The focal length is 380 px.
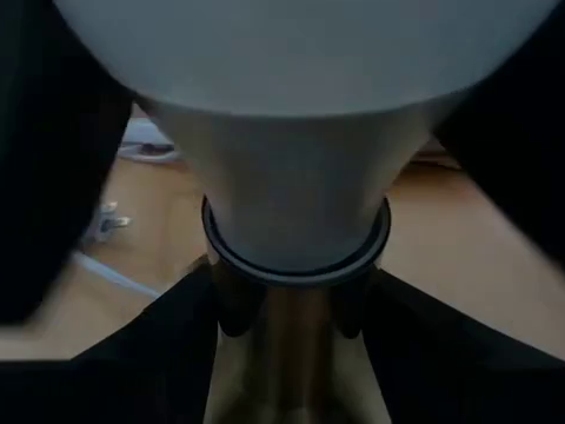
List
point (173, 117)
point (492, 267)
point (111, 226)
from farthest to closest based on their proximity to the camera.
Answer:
point (111, 226)
point (492, 267)
point (173, 117)

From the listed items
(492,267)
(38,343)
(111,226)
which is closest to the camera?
(38,343)

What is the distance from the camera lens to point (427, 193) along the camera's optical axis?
0.769 feet

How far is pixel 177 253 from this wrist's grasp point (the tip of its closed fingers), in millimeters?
106

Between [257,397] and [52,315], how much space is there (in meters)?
0.117

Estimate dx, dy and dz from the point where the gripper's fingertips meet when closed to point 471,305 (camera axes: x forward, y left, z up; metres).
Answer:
(0.060, -0.080, -0.020)

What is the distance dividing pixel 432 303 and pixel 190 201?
17.8 centimetres

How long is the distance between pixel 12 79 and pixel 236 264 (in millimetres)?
50

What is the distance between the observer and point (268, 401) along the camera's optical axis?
0.107 metres

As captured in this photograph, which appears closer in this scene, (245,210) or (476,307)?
(245,210)

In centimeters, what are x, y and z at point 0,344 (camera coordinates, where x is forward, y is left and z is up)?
(15.7, 12.4, -5.8)

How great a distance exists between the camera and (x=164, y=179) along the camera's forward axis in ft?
0.834

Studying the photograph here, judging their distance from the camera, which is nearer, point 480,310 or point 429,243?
point 480,310

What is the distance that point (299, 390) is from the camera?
10.2 centimetres

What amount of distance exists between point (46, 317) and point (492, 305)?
0.200 metres

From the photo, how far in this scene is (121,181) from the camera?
0.252 meters

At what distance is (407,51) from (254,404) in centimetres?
10.2

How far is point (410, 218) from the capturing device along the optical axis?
0.713ft

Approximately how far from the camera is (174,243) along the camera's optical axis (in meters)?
0.206

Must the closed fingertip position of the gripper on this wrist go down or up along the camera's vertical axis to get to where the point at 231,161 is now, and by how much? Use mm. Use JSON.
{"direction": "up", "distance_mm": 27}

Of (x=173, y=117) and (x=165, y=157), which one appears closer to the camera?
(x=173, y=117)

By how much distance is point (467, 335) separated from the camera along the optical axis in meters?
0.068

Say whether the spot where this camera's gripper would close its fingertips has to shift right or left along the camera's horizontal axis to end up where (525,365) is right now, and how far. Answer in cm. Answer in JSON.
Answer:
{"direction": "right", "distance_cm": 3.5}

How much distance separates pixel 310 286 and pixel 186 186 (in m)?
0.189

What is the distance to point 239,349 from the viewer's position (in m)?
0.097

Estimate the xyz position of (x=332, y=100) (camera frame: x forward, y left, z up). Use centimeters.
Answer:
(4.2, -0.5, 1.2)

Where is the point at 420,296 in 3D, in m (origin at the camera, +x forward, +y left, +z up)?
(0.086, -0.030, -0.019)
